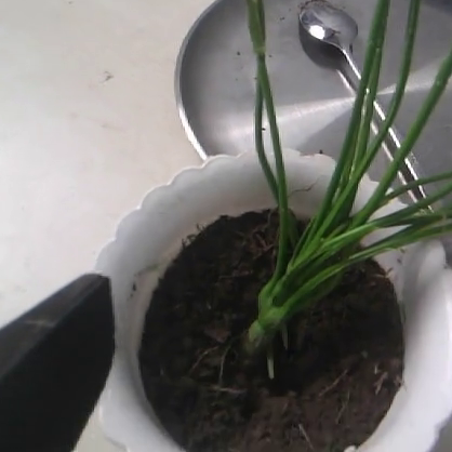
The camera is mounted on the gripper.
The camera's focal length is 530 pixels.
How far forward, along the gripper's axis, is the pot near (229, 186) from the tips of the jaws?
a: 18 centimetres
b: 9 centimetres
b
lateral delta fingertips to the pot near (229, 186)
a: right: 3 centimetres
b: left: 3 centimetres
b
